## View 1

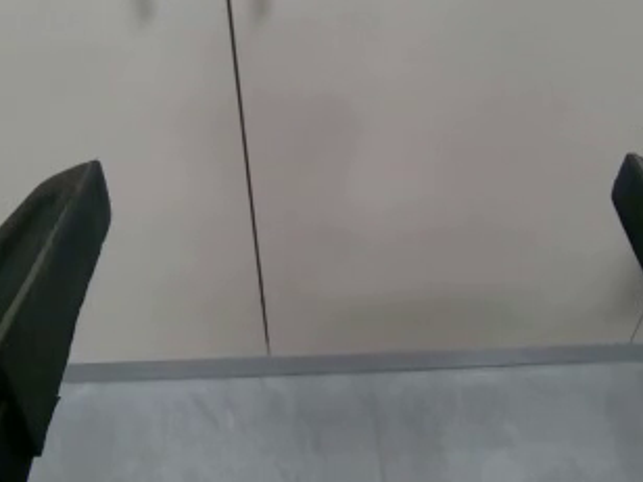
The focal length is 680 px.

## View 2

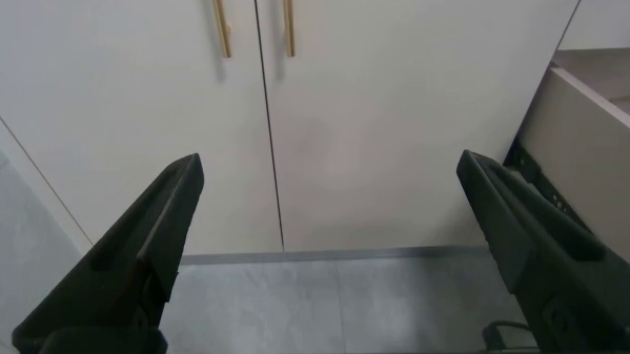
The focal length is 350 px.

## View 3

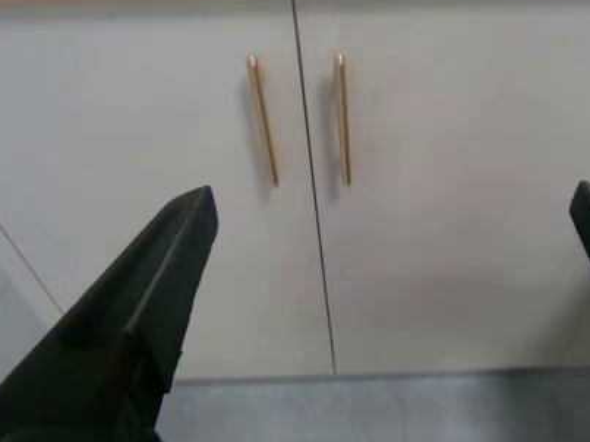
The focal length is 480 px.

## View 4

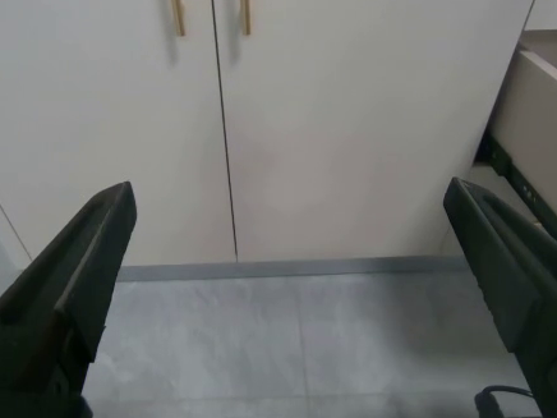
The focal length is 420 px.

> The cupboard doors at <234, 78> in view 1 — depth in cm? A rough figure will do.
51 cm
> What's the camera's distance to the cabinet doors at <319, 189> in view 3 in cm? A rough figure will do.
57 cm
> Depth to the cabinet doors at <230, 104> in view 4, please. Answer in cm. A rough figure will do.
61 cm
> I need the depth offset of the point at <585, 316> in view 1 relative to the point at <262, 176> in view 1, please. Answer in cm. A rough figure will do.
16 cm
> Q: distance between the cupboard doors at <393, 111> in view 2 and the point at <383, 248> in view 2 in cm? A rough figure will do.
35 cm
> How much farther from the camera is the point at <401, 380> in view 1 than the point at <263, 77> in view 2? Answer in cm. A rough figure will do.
39 cm
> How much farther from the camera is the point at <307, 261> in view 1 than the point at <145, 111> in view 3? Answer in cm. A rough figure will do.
15 cm
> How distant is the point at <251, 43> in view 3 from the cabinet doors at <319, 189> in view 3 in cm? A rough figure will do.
19 cm
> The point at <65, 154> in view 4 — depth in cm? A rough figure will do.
63 cm
